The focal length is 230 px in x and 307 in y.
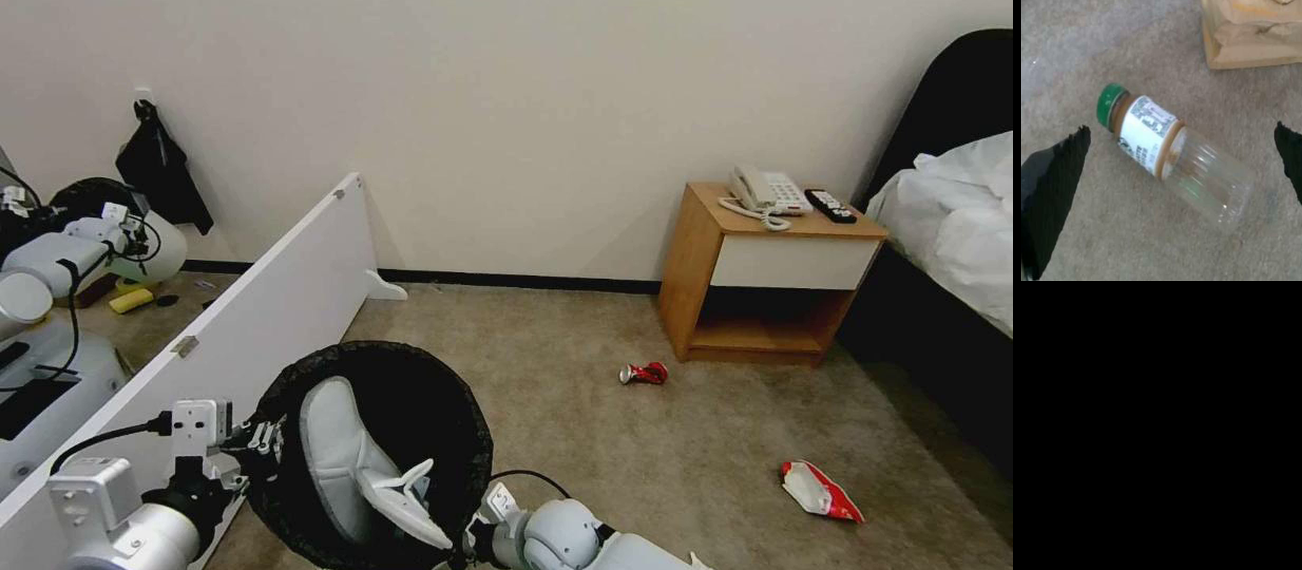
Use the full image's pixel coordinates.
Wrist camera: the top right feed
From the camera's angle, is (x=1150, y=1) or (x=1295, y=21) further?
(x=1150, y=1)

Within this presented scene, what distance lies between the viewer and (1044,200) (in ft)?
0.27

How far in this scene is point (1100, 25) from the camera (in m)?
0.33

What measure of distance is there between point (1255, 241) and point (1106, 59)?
0.25 meters

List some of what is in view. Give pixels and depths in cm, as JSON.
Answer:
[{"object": "bottle", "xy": [1175, 154], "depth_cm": 21.6}]

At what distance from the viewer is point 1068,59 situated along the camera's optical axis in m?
0.32

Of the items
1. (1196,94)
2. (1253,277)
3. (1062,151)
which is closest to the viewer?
(1062,151)

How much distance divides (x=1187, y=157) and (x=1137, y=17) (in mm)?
190

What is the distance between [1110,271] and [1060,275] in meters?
0.05

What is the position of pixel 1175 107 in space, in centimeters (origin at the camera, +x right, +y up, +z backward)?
(1.7, 3.1, -28.0)

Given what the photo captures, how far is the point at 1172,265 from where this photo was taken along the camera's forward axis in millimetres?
233

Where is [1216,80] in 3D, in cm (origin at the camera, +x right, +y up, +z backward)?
(6.9, 5.6, -28.3)

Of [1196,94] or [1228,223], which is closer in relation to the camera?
[1228,223]

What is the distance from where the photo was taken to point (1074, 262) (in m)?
0.25

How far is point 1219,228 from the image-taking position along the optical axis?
0.771 feet

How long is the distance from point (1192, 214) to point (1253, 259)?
0.07 m

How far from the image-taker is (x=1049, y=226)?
86mm

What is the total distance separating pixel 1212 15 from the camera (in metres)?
0.22
